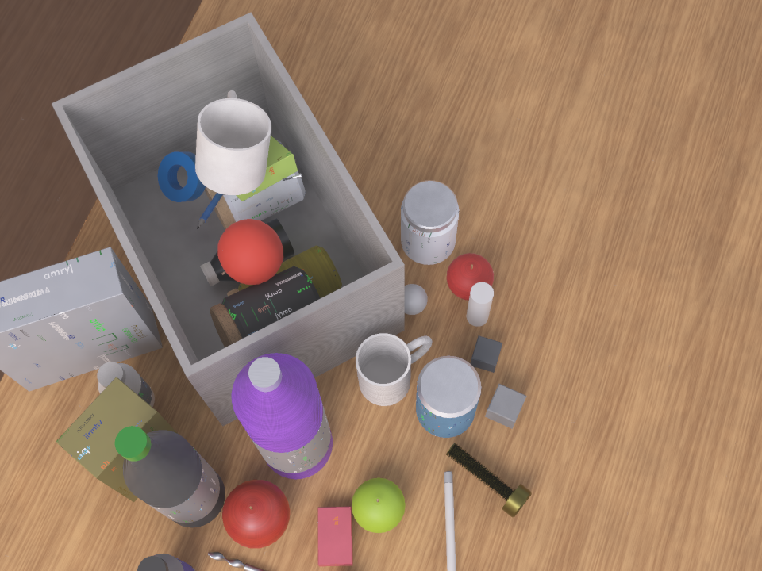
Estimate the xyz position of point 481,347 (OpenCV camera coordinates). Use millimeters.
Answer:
(125, 78, 1233)

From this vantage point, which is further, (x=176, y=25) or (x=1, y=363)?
(x=176, y=25)

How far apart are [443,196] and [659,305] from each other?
0.321 meters

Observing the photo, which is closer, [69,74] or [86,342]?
[86,342]

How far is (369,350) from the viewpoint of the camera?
1.213 m

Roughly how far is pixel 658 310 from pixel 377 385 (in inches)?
15.44

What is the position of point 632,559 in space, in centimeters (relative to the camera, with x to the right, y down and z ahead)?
(29.6, 32.3, 116.6)

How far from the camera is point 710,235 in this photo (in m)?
1.317

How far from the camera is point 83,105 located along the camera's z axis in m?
1.173

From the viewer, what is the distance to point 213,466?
3.994 feet

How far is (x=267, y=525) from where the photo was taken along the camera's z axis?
1125 mm

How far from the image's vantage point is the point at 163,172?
1266mm

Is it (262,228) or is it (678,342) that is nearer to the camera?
(262,228)

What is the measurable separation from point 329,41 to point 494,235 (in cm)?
38.7

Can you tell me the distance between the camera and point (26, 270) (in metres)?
2.316

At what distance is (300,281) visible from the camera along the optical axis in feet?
3.797

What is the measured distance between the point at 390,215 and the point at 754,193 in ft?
1.616
